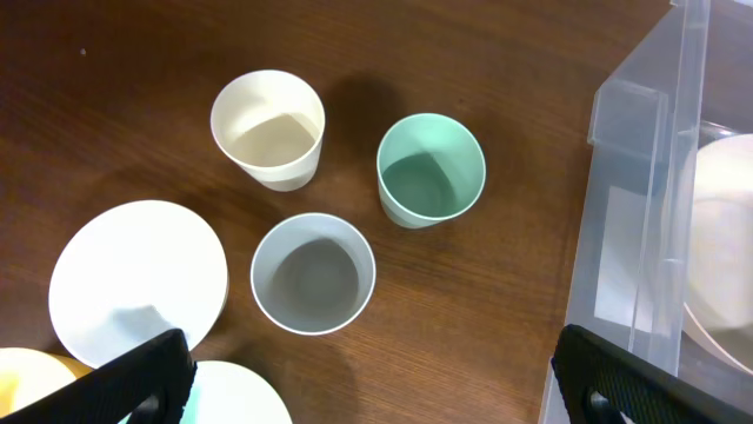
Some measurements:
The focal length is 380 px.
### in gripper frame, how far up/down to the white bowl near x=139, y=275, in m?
0.110 down

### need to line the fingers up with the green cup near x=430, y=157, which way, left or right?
right

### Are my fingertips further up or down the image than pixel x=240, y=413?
up

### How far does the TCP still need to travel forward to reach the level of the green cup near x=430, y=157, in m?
0.246

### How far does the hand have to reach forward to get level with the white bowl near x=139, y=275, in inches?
7.3

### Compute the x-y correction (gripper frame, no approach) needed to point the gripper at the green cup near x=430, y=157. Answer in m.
0.045 right, 0.029 down

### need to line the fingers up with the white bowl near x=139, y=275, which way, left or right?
left

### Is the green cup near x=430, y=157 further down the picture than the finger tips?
no

